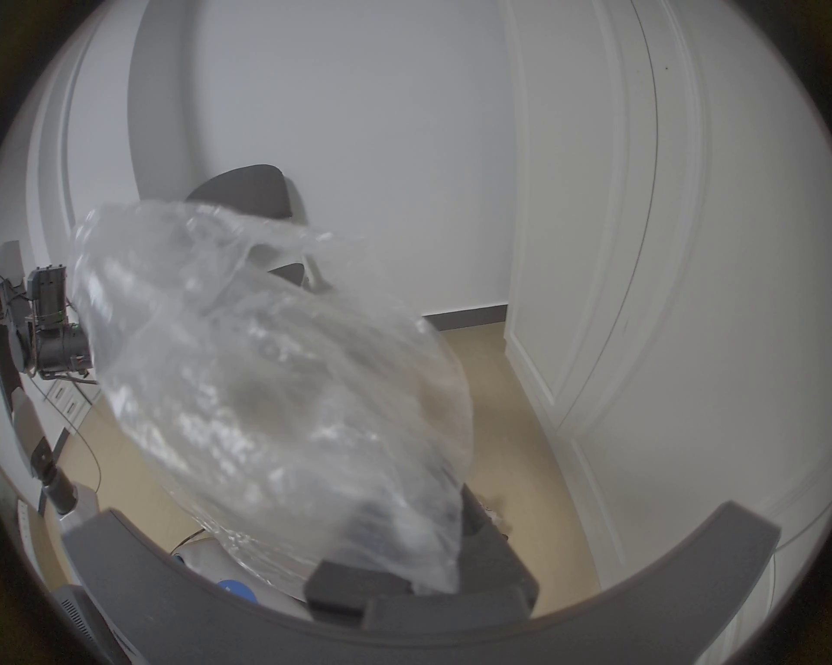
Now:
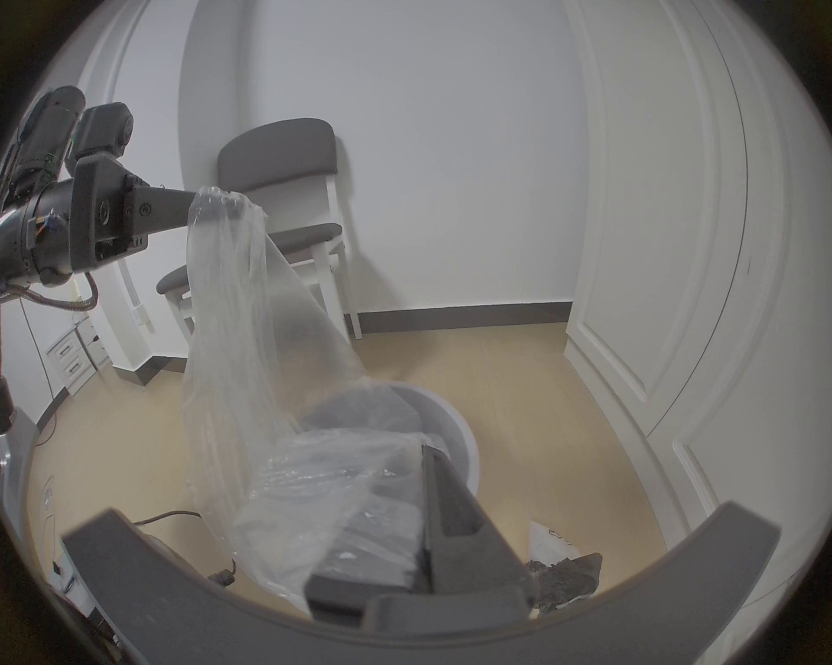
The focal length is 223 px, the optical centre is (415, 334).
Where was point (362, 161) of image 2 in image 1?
[313, 200]
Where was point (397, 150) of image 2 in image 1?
[343, 188]
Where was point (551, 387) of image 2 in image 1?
[488, 386]
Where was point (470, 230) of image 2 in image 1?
[415, 254]
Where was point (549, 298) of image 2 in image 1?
[492, 303]
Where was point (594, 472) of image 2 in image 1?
[516, 456]
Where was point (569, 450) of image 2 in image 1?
[497, 439]
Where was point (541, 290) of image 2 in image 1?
[485, 297]
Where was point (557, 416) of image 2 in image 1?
[491, 411]
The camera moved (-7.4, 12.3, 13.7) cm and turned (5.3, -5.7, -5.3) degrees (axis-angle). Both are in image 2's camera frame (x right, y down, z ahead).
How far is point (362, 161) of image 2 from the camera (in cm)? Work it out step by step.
Same point in image 1: (313, 200)
Lens distortion: too large to triangulate
Estimated depth ≈ 57.6 cm
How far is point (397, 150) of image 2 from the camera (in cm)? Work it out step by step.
Same point in image 1: (343, 188)
Lens distortion: too large to triangulate
Estimated depth ≈ 55.8 cm
